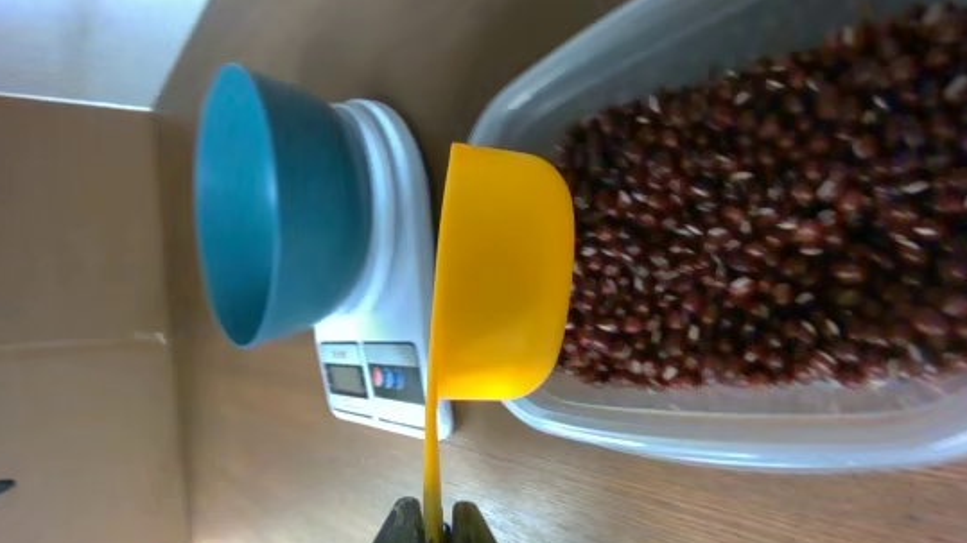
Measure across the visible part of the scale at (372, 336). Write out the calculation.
Actual size ≈ 21.8 cm
Edge pixels: (366, 424), (386, 106)
Size in pixels = sqrt((386 - 366)^2 + (424 - 106)^2) = 319 px
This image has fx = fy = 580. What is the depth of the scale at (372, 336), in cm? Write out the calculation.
Distance from the camera = focal length * actual size / size in pixels = 580 * 21.8 / 319 = 39.6 cm
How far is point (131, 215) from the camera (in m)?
1.038
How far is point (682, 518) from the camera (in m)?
0.234
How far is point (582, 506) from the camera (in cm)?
27.9
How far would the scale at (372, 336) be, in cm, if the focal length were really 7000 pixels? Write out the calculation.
Distance from the camera = focal length * actual size / size in pixels = 7000 * 21.8 / 319 = 478.4 cm
